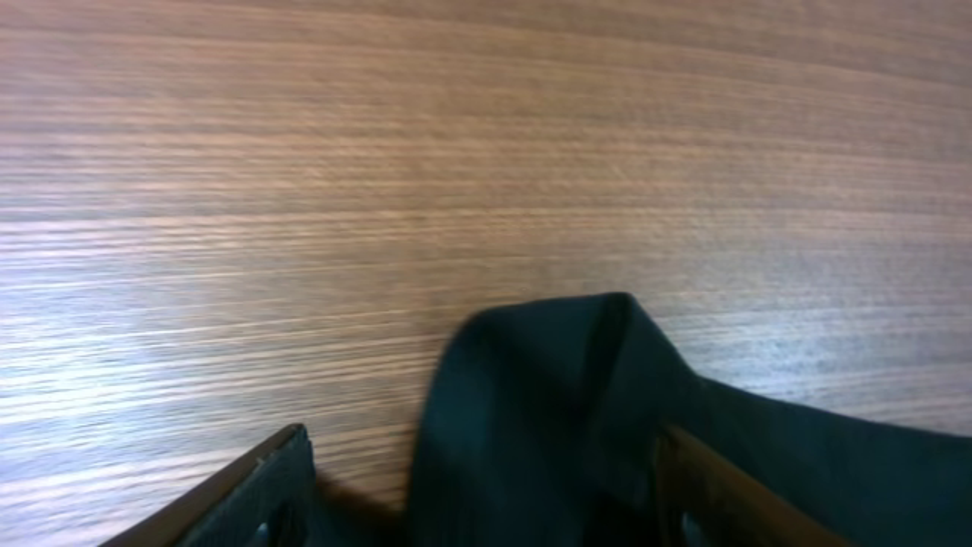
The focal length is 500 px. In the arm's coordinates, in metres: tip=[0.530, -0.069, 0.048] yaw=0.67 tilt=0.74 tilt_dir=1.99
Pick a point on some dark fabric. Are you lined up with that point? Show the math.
Dark fabric: pixel (565, 377)
Where the gripper would land if it went straight down: (440, 432)
Gap right in the picture ≈ 0.040 m
Gap up in the picture ≈ 0.017 m
Picture right, in the arm's axes = (cos(yaw), sin(yaw)) = (cos(0.67), sin(0.67)) = (0.784, 0.621)
Picture up, in the arm's axes = (-sin(yaw), cos(yaw)) = (-0.621, 0.784)
Move = gap right * picture right + gap up * picture up = 0.040 * (0.784, 0.621) + 0.017 * (-0.621, 0.784) = (0.021, 0.038) m
New position = tip + move = (0.530, -0.069) + (0.021, 0.038) = (0.551, -0.031) m
Distance to move = sqrt(0.021^2 + 0.038^2) = 0.043 m
Lined up (within 0.02 m)? 0.043 >= 0.02, so no
